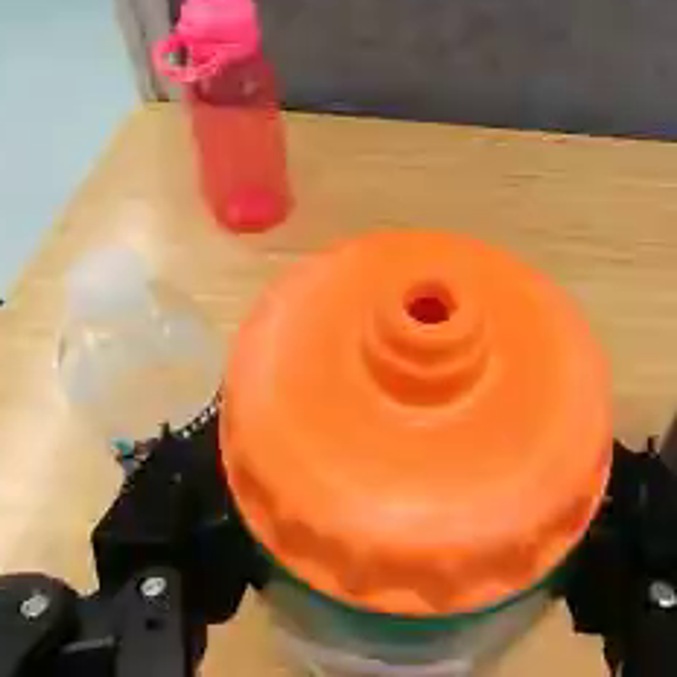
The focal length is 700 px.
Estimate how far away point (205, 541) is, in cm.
13.2
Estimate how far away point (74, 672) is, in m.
0.114
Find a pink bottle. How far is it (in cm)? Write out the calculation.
Pixel: (240, 144)
Opposite edges: (191, 122), (279, 100)
Size in pixels = sqrt((279 - 191)^2 + (122 - 100)^2) = 91 px
Actual size: about 6.2 cm
Distance from the camera = focal length * actual size / size in pixels = 700 * 6.2 / 91 = 47.7 cm
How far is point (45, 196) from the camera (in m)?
1.635
